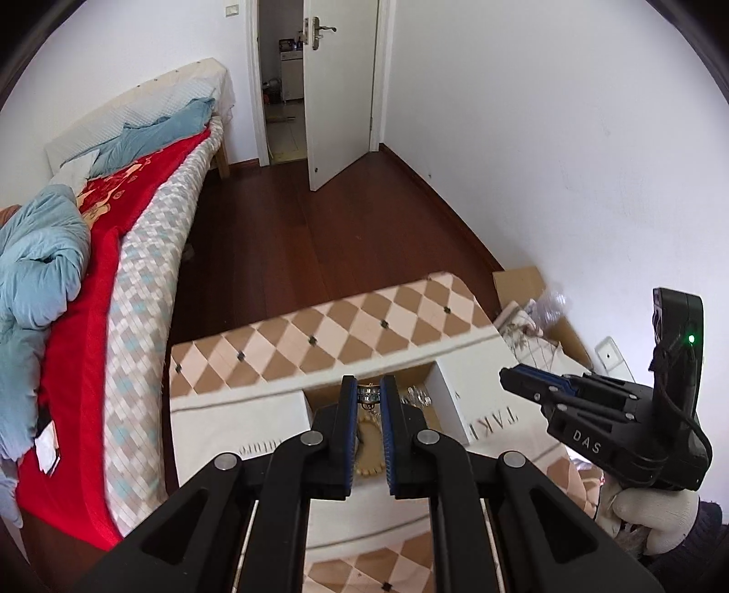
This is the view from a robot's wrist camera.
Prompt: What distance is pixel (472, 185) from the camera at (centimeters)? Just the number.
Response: 114.6

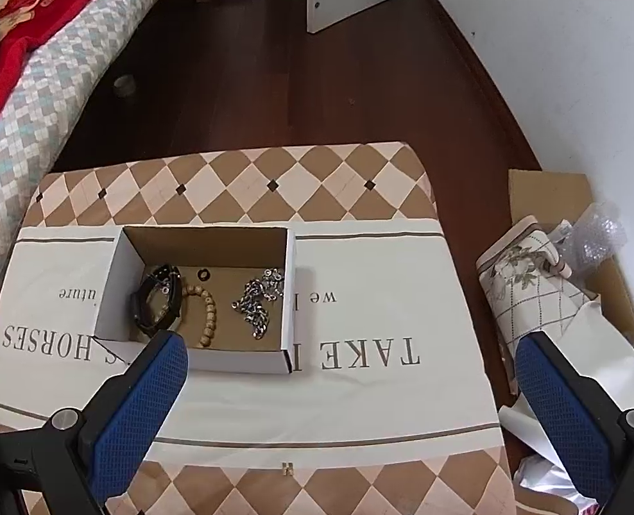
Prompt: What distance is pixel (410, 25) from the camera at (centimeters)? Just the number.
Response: 158.5

